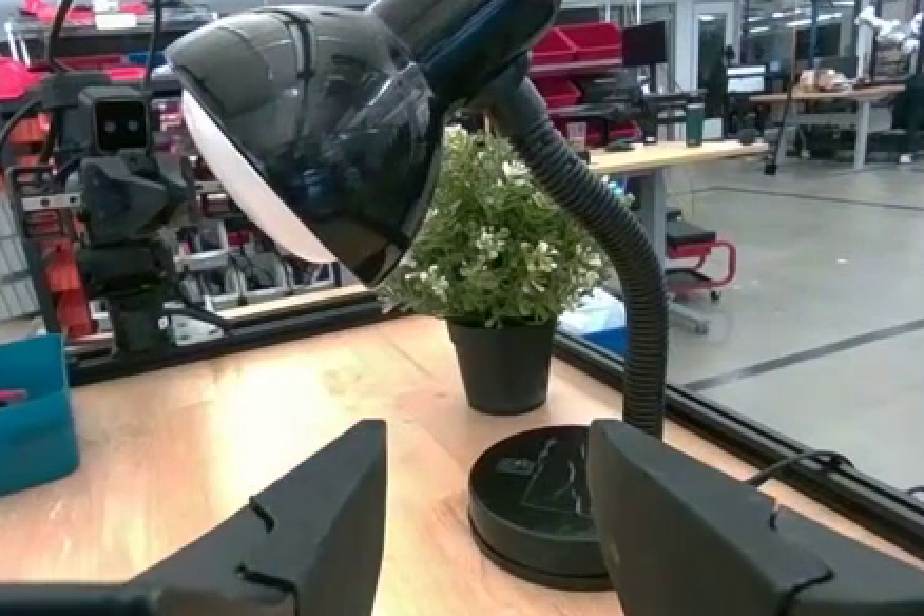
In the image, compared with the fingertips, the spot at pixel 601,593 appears lower.
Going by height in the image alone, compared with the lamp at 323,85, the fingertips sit lower.
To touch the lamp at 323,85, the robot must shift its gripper 5 cm left, 5 cm up and 18 cm forward.
